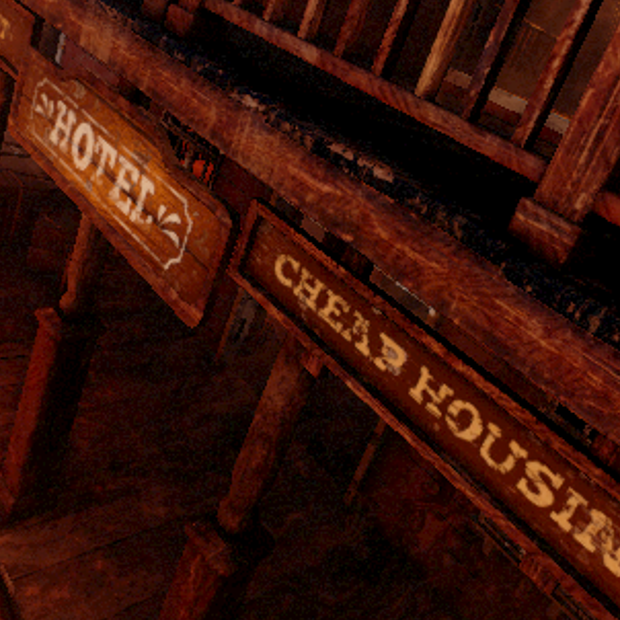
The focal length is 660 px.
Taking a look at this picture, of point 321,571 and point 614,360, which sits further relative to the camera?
point 321,571

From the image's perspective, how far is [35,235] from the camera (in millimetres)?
8080

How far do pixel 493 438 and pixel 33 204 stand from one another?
8.05 m

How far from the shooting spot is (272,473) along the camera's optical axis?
3.34 metres

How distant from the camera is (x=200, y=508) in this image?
5.96 meters

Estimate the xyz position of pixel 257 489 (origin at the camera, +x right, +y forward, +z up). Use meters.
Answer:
(-0.23, 3.36, -0.85)

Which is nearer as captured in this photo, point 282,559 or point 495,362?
point 495,362

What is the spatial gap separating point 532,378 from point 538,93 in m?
0.76

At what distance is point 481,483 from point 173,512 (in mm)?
4478

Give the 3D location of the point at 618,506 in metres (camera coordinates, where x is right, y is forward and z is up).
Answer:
(0.73, 1.54, -0.45)

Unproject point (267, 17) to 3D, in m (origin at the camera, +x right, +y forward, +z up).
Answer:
(-0.15, 2.42, 1.13)

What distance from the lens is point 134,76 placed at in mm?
2801

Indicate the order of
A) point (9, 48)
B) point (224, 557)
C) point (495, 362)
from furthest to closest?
point (495, 362) > point (9, 48) > point (224, 557)

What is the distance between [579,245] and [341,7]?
4336 millimetres

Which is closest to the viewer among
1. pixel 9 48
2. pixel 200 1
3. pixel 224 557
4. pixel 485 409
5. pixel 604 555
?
pixel 604 555

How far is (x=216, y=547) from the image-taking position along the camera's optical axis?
3.48 m

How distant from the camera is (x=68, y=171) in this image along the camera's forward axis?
330 centimetres

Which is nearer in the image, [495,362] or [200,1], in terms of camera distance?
[200,1]

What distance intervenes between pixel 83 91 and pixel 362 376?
2.08 metres

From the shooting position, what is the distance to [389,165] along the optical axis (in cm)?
198

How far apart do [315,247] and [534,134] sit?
2.58ft

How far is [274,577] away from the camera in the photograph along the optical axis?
5587 millimetres

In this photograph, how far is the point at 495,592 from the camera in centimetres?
555
